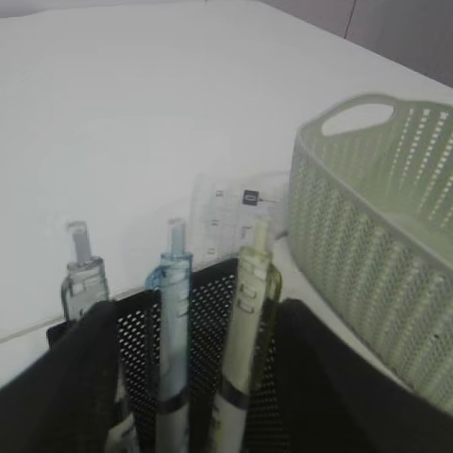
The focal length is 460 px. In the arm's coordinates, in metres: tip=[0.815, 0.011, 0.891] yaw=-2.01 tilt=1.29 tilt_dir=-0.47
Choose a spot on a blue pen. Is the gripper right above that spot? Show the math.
Blue pen: pixel (174, 310)
Where the gripper would land: (178, 442)
Offset right in the picture: about -0.005 m
Offset up in the picture: about 0.025 m
Picture right, in the arm's axes = (cos(yaw), sin(yaw)) = (cos(-2.01), sin(-2.01)) = (-0.425, -0.905)
Picture up, in the arm's axes = (-sin(yaw), cos(yaw)) = (0.905, -0.425)
Move = offset right * picture right + offset up * picture up = -0.005 * (-0.425, -0.905) + 0.025 * (0.905, -0.425) = (0.025, -0.006) m
Target = tip + move = (0.815, 0.011) + (0.025, -0.006) = (0.840, 0.005) m
Length of the move = sqrt(0.025^2 + (-0.006)^2) = 0.026 m
Lined up (within 0.02 m)? 0.026 >= 0.02, so no
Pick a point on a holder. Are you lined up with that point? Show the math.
Holder: pixel (212, 301)
Where the gripper would land: (178, 442)
Offset right in the picture: about 0.009 m
Offset up in the picture: about 0.037 m
Picture right, in the arm's axes = (cos(yaw), sin(yaw)) = (cos(-2.01), sin(-2.01)) = (-0.425, -0.905)
Picture up, in the arm's axes = (-sin(yaw), cos(yaw)) = (0.905, -0.425)
Move = offset right * picture right + offset up * picture up = 0.009 * (-0.425, -0.905) + 0.037 * (0.905, -0.425) = (0.030, -0.024) m
Target = tip + move = (0.815, 0.011) + (0.030, -0.024) = (0.845, -0.013) m
Length of the move = sqrt(0.030^2 + (-0.024)^2) = 0.038 m
Lined up (within 0.02 m)? 0.038 >= 0.02, so no
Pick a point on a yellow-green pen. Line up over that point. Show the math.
Yellow-green pen: pixel (253, 293)
Where the gripper would land: (178, 442)
Offset right in the picture: about 0.019 m
Offset up in the picture: about 0.025 m
Picture right, in the arm's axes = (cos(yaw), sin(yaw)) = (cos(-2.01), sin(-2.01)) = (-0.425, -0.905)
Picture up, in the arm's axes = (-sin(yaw), cos(yaw)) = (0.905, -0.425)
Move = offset right * picture right + offset up * picture up = 0.019 * (-0.425, -0.905) + 0.025 * (0.905, -0.425) = (0.015, -0.028) m
Target = tip + move = (0.815, 0.011) + (0.015, -0.028) = (0.830, -0.017) m
Length of the move = sqrt(0.015^2 + (-0.028)^2) = 0.032 m
Lined up before the move (within 0.02 m)? 0.032 >= 0.02, so no
